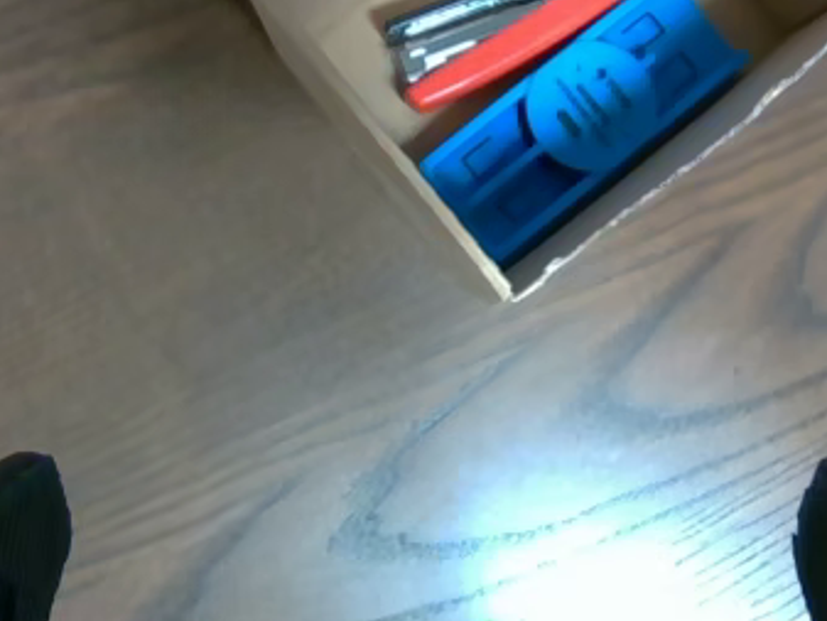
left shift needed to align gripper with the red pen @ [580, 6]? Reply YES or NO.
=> NO
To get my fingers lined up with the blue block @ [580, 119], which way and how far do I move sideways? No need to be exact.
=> right: 6 cm
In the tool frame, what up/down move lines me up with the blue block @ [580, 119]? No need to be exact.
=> down: 3 cm
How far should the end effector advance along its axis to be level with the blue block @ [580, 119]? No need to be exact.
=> roughly 24 cm
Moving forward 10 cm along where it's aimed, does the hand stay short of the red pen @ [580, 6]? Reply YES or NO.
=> YES
